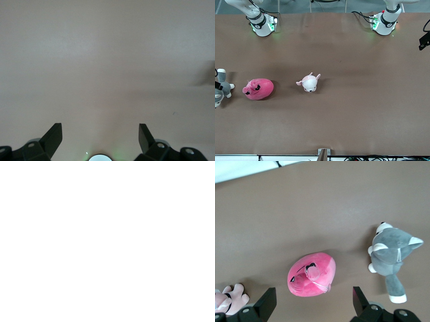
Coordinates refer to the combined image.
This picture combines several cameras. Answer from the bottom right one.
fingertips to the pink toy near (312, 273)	20 centimetres.
